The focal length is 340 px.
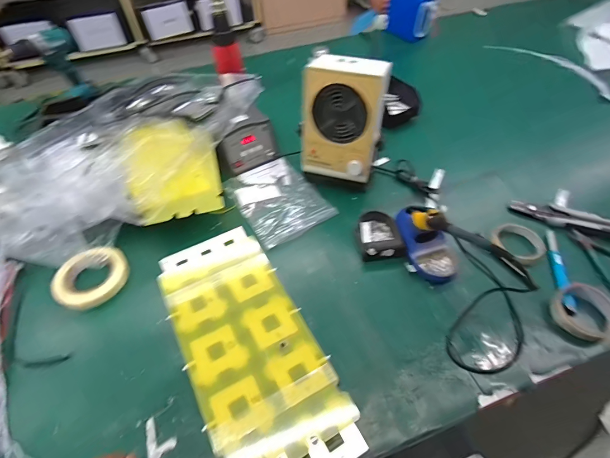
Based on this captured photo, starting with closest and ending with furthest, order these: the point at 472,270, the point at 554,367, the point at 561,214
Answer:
1. the point at 554,367
2. the point at 472,270
3. the point at 561,214

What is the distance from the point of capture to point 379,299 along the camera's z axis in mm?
569

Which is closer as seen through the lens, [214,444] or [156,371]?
[214,444]

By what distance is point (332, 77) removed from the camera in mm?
600

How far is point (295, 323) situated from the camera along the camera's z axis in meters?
0.41

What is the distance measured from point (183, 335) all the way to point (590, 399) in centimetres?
69.5

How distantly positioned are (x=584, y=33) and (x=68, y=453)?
66.31 inches

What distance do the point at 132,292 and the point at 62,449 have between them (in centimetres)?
24.7

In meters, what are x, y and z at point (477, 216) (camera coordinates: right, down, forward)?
(0.351, -0.025, 0.690)

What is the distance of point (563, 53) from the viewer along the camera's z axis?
3.585ft

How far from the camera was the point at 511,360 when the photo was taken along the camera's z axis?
1.650ft

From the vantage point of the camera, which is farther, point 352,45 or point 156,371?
point 352,45

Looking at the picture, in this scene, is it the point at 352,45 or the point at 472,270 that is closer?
the point at 472,270

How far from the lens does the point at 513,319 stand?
544 millimetres

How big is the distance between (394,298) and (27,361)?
0.58 meters

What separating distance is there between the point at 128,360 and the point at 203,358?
0.22 m

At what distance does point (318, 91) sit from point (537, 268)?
0.50m

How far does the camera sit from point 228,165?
0.76m

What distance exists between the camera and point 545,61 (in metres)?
1.11

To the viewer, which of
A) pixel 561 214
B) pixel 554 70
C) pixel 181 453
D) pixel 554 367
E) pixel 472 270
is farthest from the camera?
pixel 554 70

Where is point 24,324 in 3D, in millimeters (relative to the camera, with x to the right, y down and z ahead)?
(-467, 159, 566)

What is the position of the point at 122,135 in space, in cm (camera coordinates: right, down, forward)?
(-38.4, -19.6, 71.4)

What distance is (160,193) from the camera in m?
0.59
